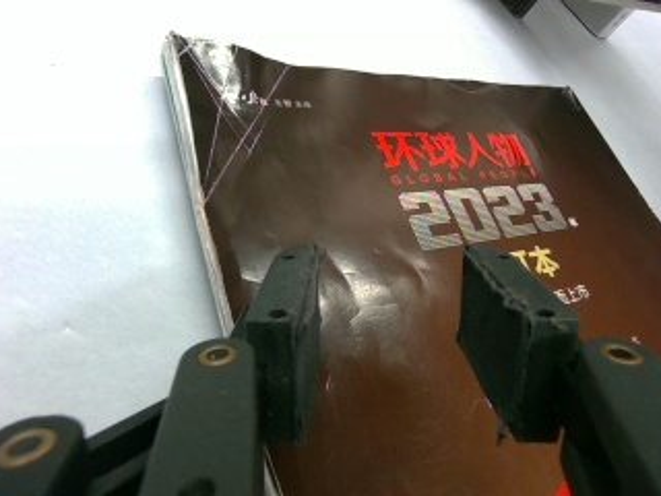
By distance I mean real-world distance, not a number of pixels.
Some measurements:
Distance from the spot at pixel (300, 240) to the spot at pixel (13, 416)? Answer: 7.6 centimetres.
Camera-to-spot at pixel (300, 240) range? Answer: 13.1 centimetres.
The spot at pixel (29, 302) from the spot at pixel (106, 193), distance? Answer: 3.4 centimetres.
